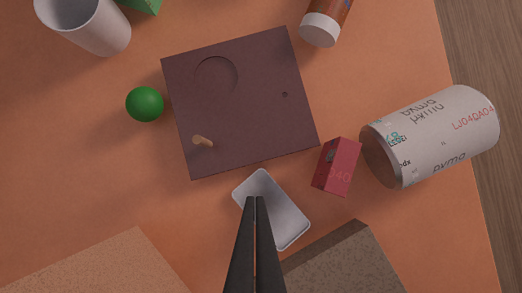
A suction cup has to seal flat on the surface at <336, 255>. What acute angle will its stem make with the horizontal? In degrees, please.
90

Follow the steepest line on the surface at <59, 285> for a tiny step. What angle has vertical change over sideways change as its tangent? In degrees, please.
90

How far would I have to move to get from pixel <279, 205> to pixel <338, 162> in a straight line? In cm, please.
10

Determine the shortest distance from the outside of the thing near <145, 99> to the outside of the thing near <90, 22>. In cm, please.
6

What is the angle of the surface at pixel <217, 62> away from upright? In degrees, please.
90

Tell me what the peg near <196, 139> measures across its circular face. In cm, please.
1

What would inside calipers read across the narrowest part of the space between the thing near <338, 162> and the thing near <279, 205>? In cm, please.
3

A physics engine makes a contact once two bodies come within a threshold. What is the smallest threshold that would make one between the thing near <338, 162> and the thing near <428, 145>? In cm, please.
2

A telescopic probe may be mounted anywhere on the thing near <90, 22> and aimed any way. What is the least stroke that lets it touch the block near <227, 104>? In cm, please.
5

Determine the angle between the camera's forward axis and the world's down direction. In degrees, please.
4

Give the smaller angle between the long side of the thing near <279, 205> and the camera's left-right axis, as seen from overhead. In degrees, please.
49

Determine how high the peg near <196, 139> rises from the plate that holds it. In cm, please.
6

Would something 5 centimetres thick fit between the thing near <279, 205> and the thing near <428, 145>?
Yes

